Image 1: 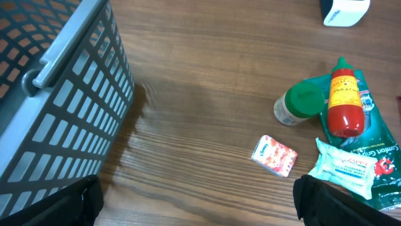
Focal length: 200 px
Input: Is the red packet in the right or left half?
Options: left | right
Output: right
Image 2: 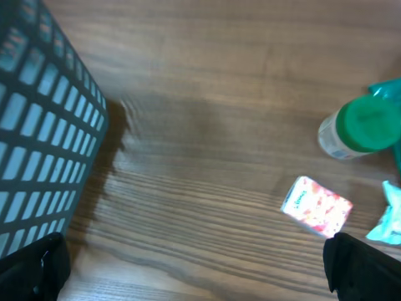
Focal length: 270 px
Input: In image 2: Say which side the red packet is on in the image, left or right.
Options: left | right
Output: right
